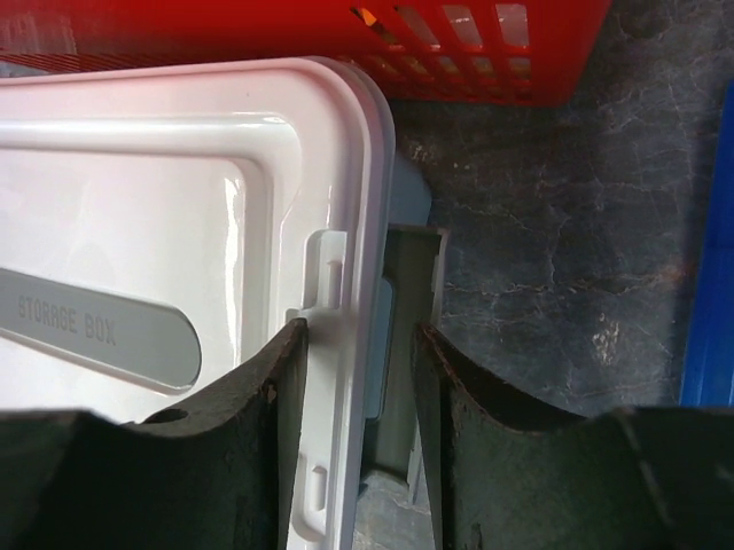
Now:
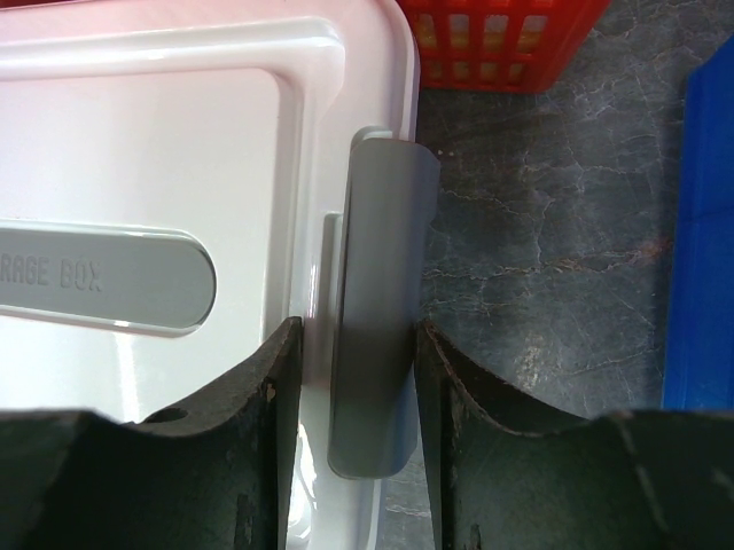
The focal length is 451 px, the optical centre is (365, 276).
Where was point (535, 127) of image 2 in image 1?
[553, 140]
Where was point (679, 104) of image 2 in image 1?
[716, 115]
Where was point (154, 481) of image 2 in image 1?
on the gripper
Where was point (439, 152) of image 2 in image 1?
[455, 165]
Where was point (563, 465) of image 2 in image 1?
on the gripper
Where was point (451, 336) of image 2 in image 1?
[461, 349]
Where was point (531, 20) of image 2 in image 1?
[516, 58]
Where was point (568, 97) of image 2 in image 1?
[590, 108]
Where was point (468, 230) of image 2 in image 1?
[481, 246]
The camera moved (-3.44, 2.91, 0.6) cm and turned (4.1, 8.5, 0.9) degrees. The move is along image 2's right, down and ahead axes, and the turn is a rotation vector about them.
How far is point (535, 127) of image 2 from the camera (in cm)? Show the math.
Same point in image 1: (553, 140)
Lens distortion: small
Without the rotation = (553, 140) rotated by (-4.1, -8.5, -0.9) degrees = (474, 178)
Disparity in x = 474 - 535 = -61 px
Pixels from centre = 474 - 365 = 109 px
Depth = (focal length × move right - pixels from centre × move ahead) / disparity = (451 × (-3.44) - 109 × 0.6) / (-61) = (-1551.44 - 65.4) / (-61) = -1616.84 / (-61) = 26.5 cm
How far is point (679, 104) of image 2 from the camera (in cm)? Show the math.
Same point in image 1: (716, 115)
Lens distortion: small
Without the rotation = (716, 115) rotated by (-4.1, -8.5, -0.9) degrees = (611, 159)
Disparity in x = 611 - 679 = -68 px
Pixels from centre = 611 - 365 = 246 px
Depth = (focal length × move right - pixels from centre × move ahead) / disparity = (451 × (-3.44) - 246 × 0.6) / (-68) = (-1551.44 - 147.6) / (-68) = -1699.04 / (-68) = 25.0 cm
